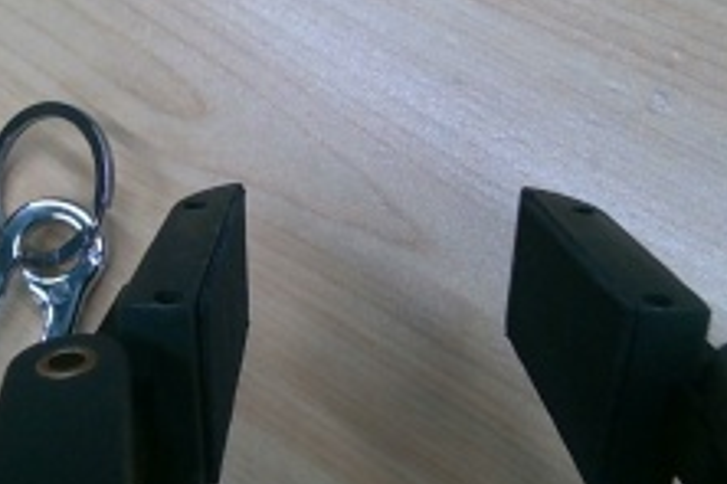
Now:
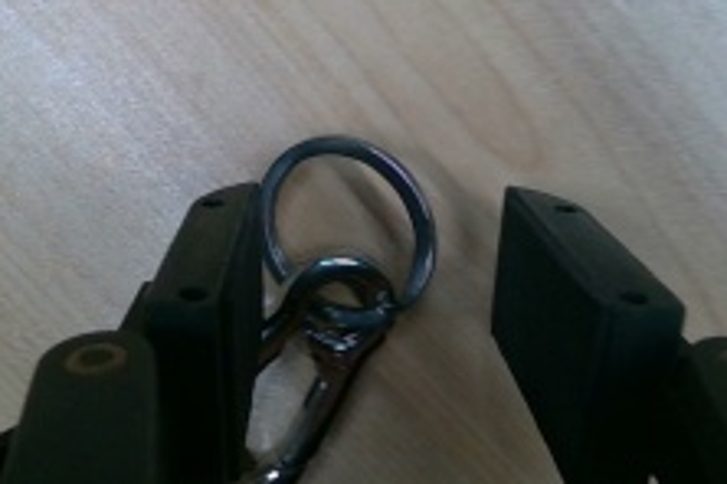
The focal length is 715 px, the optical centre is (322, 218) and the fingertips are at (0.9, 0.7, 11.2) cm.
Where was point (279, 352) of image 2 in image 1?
[2, 293]
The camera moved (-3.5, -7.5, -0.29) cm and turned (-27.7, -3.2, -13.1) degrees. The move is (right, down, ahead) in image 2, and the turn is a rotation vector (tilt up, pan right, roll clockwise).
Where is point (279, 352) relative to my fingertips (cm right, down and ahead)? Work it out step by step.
Same point in image 1: (2, 293)
Lens distortion: small
With the camera's turn undone = (2, 293) rotated by (27.7, 3.2, 13.1) degrees = (54, -140)
Disparity in y = -140 − 352 = -492 px
Pixels from centre = -140 − 218 = -358 px
Depth = (focal length × move down − pixels from centre × move ahead) / disparity = (715 × (-7.5) − (-358) × (-0.29)) / (-492) = (-5362.5 − 103.82) / (-492) = -5466.32 / (-492) = 11.1 cm
Right of the camera = (x − centre x) × depth / focal length = (279 − 322) × 11.1 / 715 = -0.7 cm
Down from the camera = (y − centre y) × depth / focal length = (352 − 218) × 11.1 / 715 = 2.1 cm
Offset = (right, down, depth) − fingertips = (-0.7, 2.1, 11.1) − (0.9, 0.7, 11.2) = (-1.6, 1.4, -0.1) cm
If I closed now, would that point be between the fingertips? maybe
